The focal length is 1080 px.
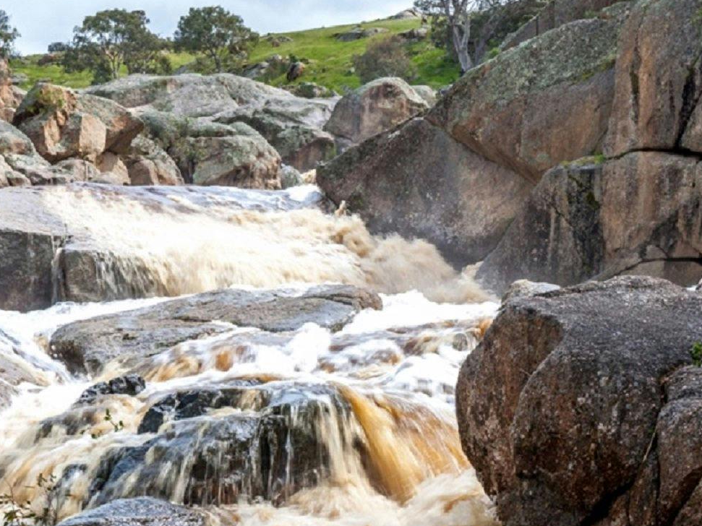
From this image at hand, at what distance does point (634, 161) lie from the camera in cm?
2013

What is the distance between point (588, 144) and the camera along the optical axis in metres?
22.2

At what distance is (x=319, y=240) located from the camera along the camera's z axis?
24397 millimetres

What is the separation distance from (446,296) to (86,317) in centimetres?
752

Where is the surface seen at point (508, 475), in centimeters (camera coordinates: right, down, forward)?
(94, 127, 635)

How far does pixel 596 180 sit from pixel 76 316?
32.4 ft

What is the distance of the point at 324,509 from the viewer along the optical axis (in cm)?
863

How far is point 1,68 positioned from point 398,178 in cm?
2414

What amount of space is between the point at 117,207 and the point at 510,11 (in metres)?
34.2

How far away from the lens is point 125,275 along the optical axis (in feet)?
67.2

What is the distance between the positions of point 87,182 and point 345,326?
11732 millimetres

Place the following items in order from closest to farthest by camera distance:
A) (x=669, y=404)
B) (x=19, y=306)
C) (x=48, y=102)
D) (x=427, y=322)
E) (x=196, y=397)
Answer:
(x=669, y=404)
(x=196, y=397)
(x=427, y=322)
(x=19, y=306)
(x=48, y=102)

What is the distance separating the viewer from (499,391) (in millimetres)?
6546

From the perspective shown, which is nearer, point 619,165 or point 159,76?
point 619,165

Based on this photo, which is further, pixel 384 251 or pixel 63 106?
pixel 63 106

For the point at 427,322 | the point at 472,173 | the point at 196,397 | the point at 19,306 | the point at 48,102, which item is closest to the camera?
the point at 196,397

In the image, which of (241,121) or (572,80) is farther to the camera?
(241,121)

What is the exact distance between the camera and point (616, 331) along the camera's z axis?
20.2 feet

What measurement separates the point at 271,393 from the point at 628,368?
5232mm

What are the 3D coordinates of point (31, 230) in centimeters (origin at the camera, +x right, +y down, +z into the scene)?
(-592, -59, 2056)

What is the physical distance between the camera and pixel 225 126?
35.6 meters

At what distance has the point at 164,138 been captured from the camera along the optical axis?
34.4m

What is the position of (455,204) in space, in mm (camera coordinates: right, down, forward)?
(2358, -1300, 24469)
